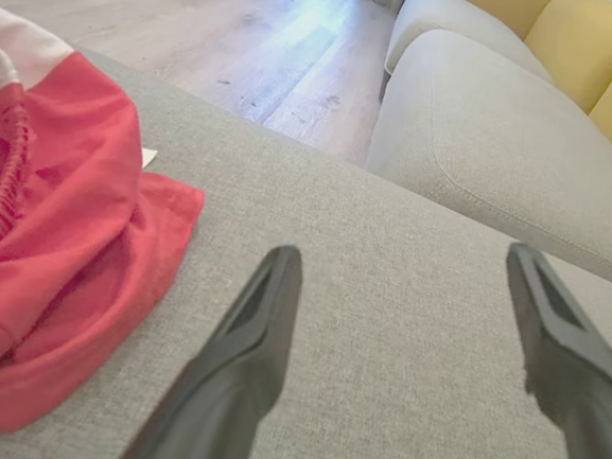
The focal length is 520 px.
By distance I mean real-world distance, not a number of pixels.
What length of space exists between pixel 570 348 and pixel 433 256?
0.293 meters

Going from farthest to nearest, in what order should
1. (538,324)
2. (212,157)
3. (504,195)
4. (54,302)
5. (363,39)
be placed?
(363,39) > (504,195) > (212,157) > (54,302) > (538,324)

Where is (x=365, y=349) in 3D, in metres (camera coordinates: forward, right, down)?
(0.263, 0.030, 0.061)

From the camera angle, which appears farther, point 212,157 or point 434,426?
point 212,157

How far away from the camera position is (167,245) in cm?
25.7

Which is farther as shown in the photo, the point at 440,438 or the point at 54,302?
the point at 440,438

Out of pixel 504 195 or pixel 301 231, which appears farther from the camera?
pixel 504 195

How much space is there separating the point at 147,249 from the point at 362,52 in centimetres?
220.7

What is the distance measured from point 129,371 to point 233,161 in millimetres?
186

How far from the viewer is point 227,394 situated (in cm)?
7.7

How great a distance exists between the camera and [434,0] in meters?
1.997

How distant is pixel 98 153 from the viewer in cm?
23.0

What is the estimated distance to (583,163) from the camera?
825mm

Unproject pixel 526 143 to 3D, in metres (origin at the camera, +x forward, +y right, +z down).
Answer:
(0.775, 0.348, -0.137)

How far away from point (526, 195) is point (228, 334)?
2.072 feet

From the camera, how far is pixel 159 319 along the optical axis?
0.239m

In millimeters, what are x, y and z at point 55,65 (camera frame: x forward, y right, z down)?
(259, -114, -76)

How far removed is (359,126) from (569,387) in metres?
1.536

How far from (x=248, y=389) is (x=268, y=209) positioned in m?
0.254

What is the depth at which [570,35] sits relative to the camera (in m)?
1.932

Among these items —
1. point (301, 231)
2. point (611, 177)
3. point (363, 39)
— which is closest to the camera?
point (301, 231)

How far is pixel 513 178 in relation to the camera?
2.147ft

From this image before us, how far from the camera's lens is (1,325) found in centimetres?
17.5
